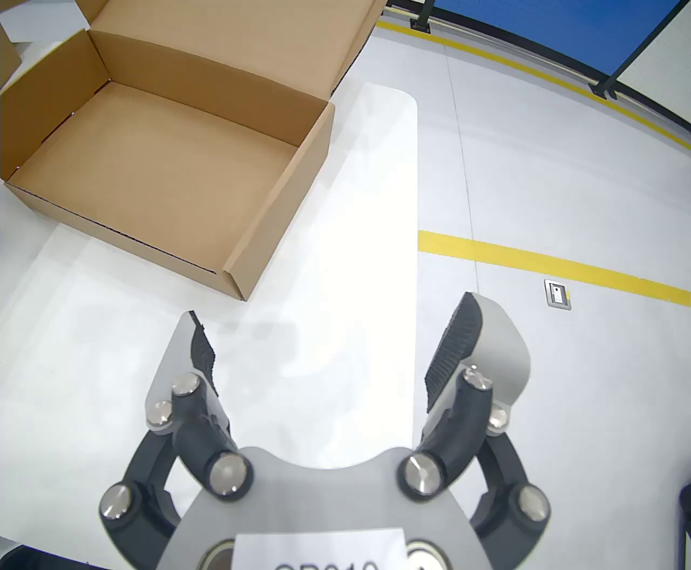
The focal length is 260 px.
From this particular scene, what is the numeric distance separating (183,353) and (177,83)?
0.365 meters

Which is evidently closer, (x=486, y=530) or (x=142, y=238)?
(x=486, y=530)

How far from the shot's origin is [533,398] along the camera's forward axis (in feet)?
2.947

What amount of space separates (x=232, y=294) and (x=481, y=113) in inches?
64.22

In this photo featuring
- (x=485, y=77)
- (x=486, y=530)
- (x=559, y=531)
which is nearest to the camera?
(x=486, y=530)

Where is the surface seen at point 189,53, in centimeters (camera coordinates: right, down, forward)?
(-15.6, -25.1, 26.1)

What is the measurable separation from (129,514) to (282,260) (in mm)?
223

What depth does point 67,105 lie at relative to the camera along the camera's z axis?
28.3 centimetres

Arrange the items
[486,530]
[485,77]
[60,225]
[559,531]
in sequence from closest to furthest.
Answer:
[486,530] < [60,225] < [559,531] < [485,77]

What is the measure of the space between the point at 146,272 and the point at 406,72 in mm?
1745

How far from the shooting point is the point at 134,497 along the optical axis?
64 millimetres

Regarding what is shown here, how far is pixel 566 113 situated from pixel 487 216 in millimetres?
1067

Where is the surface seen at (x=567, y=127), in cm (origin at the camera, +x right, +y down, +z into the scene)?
(133.2, -89.7, 134.4)

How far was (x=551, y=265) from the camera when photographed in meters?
1.070

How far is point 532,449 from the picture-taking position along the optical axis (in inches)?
33.14

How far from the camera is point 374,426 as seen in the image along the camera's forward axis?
0.737 feet

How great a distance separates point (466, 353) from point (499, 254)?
3.807 ft

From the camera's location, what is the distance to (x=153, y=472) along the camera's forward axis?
73 millimetres

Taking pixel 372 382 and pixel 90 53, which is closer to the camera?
pixel 372 382

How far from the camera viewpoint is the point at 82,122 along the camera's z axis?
11.52 inches

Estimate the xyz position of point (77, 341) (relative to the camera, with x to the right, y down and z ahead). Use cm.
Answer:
(-22.0, 4.9, 21.5)

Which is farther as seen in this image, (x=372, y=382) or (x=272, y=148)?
(x=272, y=148)

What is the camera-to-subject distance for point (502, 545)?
5.7 cm
